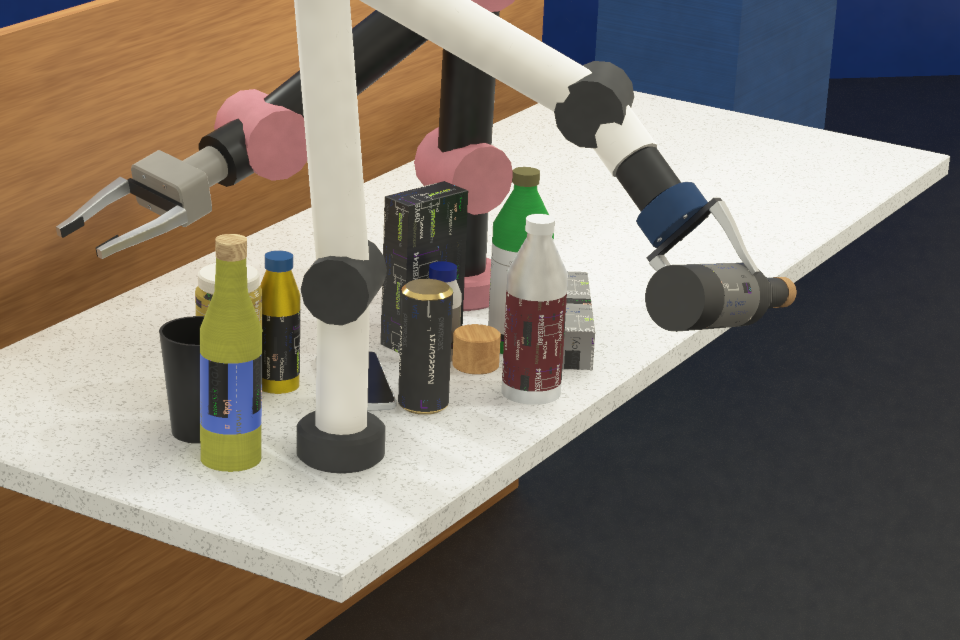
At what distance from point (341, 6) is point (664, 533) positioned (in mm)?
1817

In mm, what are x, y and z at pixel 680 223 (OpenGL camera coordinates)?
(188, 91, -2184)

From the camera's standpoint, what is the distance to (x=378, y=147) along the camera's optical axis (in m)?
3.28

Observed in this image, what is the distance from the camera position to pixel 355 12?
315.0 centimetres

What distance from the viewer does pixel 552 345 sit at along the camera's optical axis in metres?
2.43

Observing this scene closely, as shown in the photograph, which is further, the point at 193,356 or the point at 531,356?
the point at 531,356

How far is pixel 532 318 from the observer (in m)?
2.42

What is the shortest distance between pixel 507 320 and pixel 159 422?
1.234 ft

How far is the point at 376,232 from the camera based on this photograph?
9.594ft

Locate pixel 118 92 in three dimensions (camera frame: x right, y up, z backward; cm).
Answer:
(-42.7, 26.9, -274.8)

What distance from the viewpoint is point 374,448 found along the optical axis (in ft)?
7.50

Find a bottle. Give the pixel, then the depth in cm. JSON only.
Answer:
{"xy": [280, 324], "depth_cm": 242.2}

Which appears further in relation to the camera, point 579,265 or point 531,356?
point 579,265

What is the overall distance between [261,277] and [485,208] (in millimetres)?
296

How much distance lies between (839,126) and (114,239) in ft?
12.23

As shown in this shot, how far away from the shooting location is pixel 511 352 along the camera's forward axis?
8.013 feet

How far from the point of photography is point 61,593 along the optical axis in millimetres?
2877

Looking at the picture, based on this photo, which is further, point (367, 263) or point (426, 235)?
point (426, 235)
